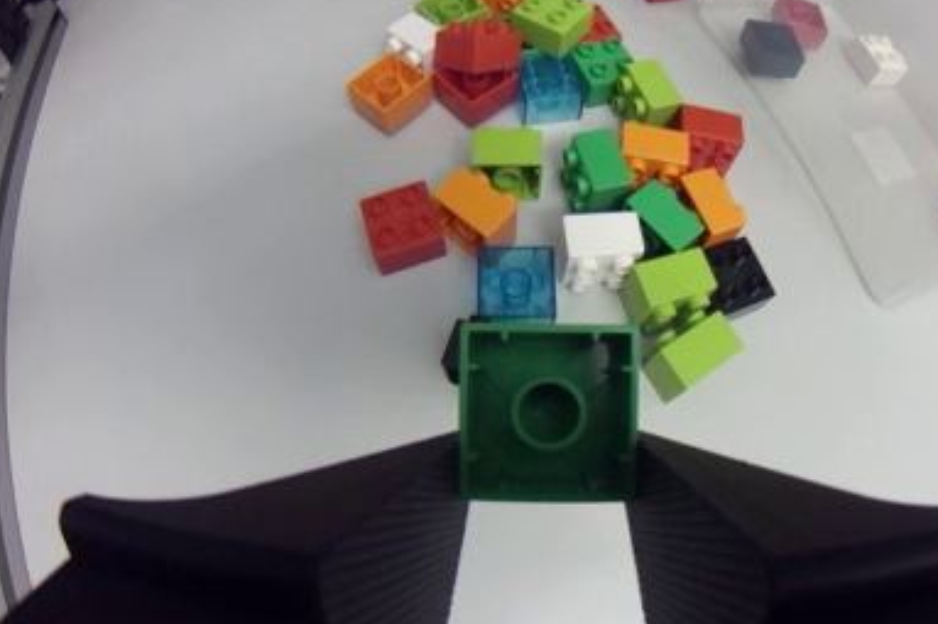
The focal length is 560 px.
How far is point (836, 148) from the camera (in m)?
0.296
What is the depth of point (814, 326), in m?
0.253
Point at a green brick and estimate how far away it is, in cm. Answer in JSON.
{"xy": [547, 404], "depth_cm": 10.2}
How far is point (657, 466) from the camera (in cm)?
8.1
